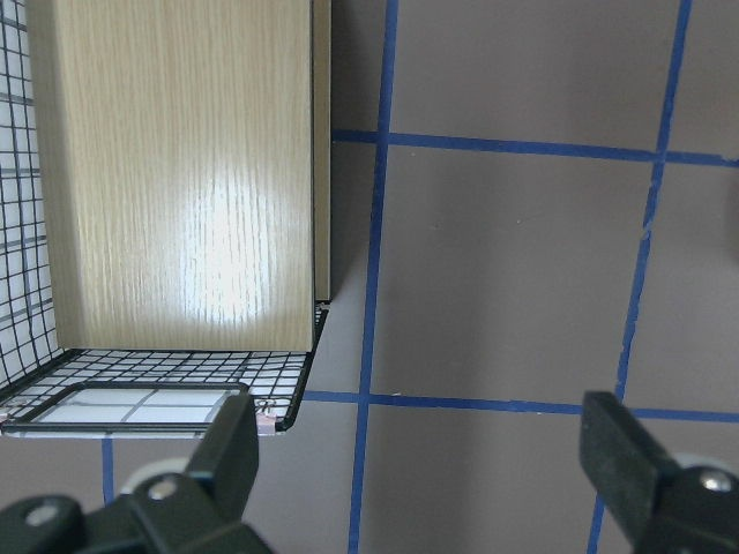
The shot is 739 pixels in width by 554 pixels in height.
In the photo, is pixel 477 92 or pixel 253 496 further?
pixel 253 496

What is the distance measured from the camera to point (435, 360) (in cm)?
49.3

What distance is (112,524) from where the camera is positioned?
0.316ft

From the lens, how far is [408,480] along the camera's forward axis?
0.509 metres

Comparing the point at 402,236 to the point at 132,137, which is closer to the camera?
the point at 132,137

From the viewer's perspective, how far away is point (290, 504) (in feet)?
1.678

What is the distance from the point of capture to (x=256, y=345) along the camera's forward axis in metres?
0.419

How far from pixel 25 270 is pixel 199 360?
0.476ft

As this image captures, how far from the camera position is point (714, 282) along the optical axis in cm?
48.5

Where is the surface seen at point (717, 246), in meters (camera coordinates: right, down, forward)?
(0.310, -0.027, 0.481)

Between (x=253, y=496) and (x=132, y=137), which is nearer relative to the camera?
(x=132, y=137)

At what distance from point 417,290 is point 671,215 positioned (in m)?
0.236

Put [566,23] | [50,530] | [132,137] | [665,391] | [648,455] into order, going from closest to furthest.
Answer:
[50,530] < [648,455] < [132,137] < [566,23] < [665,391]

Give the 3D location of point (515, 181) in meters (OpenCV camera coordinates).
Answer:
(0.124, -0.083, 0.471)

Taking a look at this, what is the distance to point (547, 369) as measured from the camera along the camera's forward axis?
19.46 inches

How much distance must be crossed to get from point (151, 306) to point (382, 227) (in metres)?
0.200

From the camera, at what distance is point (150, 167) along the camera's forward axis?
1.255ft

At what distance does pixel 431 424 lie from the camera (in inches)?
19.72

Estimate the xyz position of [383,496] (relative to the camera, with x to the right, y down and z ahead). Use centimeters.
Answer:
(0.9, 21.2, 51.1)

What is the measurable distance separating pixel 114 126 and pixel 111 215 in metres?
0.063

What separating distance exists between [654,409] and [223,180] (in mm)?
435

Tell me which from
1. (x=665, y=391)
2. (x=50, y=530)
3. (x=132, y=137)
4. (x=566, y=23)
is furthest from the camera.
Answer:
(x=665, y=391)

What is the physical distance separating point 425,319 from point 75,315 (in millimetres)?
285
